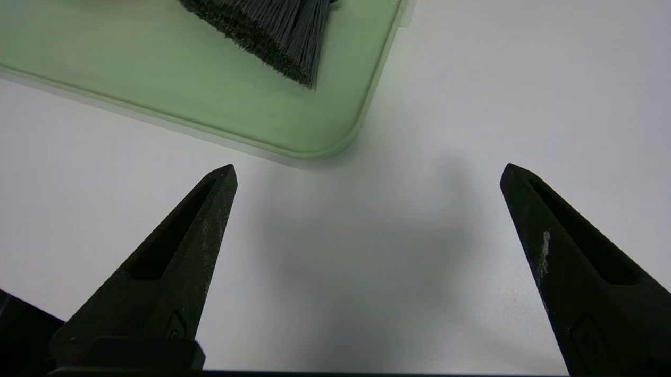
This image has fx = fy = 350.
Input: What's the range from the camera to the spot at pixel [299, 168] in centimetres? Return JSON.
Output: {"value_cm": 21.7}
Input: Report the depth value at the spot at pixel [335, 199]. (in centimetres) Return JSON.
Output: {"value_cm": 20.8}
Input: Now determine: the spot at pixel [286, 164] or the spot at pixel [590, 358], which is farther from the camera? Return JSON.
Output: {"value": "spot at pixel [286, 164]"}
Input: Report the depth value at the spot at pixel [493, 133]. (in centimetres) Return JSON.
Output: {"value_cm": 20.0}
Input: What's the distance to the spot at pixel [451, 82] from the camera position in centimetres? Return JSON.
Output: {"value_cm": 21.3}
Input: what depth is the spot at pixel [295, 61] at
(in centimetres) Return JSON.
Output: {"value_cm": 19.3}
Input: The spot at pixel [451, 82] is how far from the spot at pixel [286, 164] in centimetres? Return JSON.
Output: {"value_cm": 11.5}
